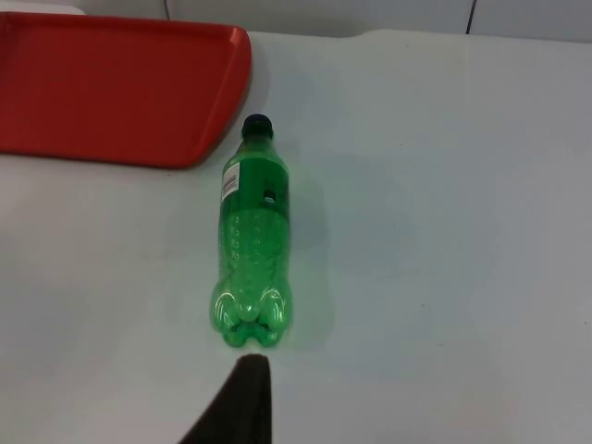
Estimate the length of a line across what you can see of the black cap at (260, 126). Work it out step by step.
Physical span ≈ 2.7 cm
Edge pixels: (243, 126), (271, 126)
Span in pixels = 271 − 243 = 28 px
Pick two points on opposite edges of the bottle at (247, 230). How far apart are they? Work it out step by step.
Physical span ≈ 5.7 cm
Edge pixels: (218, 230), (289, 230)
Span in pixels = 289 − 218 = 71 px
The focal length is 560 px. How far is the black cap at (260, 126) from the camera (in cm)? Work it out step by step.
Depth = focal length × physical span ÷ span in pixels = 560 × 2.7 ÷ 28 = 54.0 cm
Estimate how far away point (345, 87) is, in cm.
65.4
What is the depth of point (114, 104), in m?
0.632
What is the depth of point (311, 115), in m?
0.623
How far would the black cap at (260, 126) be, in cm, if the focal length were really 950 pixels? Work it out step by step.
Depth = focal length × physical span ÷ span in pixels = 950 × 2.7 ÷ 28 = 91.6 cm
